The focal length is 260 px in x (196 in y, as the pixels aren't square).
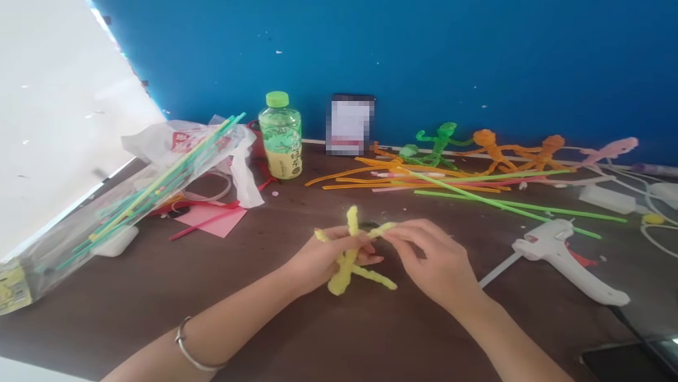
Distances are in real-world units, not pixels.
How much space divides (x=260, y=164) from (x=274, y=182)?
57mm

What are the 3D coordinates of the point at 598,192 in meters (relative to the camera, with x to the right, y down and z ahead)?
(0.416, -0.006, 0.503)

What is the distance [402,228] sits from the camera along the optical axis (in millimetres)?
310

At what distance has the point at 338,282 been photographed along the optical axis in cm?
34.1

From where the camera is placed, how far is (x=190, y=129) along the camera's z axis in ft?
1.500

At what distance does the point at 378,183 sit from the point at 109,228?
426 mm

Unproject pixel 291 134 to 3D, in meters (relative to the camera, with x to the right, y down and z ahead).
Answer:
(-0.069, -0.109, 0.364)

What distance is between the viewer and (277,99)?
1.039 feet

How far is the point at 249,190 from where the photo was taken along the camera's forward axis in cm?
38.4

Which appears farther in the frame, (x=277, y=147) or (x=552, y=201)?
(x=552, y=201)

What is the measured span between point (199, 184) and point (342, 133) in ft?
0.949

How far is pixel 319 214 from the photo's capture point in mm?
438

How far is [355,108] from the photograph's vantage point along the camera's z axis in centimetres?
44.2

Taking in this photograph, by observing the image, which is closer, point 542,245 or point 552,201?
point 542,245

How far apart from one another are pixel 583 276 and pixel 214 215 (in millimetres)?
493

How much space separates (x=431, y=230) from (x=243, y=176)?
0.837ft

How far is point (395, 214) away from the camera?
450 millimetres

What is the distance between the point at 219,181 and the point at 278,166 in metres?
0.123

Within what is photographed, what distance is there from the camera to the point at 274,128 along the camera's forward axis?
13.57 inches

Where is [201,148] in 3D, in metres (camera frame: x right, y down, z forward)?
(-0.226, -0.091, 0.394)
